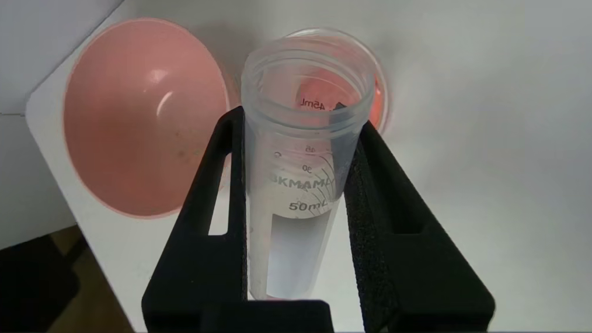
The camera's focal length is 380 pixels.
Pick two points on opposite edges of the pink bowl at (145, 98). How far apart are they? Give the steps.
True span ≈ 15.0 cm
Opposite edges: (98, 198), (180, 27)
Apparent span = sqrt((180 - 98)^2 + (198 - 27)^2) = 190 px
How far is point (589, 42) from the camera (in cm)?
24.9
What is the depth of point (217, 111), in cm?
33.0
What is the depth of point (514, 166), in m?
0.27
